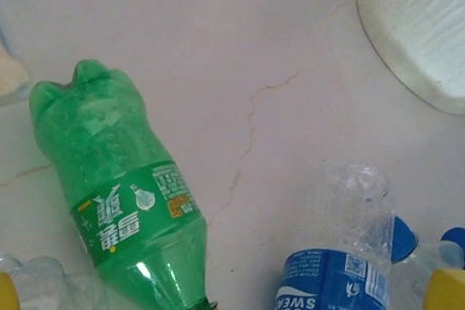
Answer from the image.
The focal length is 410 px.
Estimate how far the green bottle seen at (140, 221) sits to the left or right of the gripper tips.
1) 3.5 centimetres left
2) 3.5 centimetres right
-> 1
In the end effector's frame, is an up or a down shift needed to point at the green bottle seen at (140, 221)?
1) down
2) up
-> 1
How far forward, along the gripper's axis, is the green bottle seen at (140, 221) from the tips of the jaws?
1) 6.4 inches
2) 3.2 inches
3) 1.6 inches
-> 2
